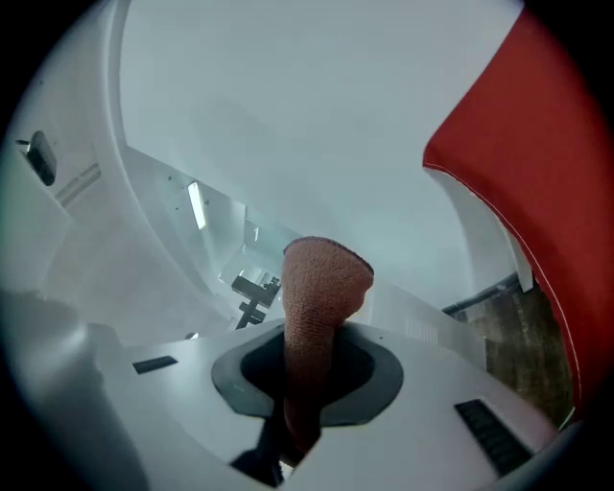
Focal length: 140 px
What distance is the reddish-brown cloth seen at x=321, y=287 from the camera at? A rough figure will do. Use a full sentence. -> Looking through the camera, the reddish-brown cloth seen at x=321, y=287 is about 8cm away.
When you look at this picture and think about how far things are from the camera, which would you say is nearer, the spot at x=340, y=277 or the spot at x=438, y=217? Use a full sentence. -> Between the spot at x=340, y=277 and the spot at x=438, y=217, the one more in the foreground is the spot at x=340, y=277.
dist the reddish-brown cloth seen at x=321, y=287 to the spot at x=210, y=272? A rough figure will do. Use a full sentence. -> The Euclidean distance from the reddish-brown cloth seen at x=321, y=287 to the spot at x=210, y=272 measures 445cm.
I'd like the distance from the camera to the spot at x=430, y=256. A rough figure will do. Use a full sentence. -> The camera sees the spot at x=430, y=256 at a depth of 38cm.
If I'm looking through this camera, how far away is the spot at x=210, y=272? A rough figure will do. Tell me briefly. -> The spot at x=210, y=272 is at a depth of 351cm.
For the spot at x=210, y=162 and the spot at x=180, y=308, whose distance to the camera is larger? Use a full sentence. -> For the spot at x=210, y=162 versus the spot at x=180, y=308, the deeper object is the spot at x=180, y=308.
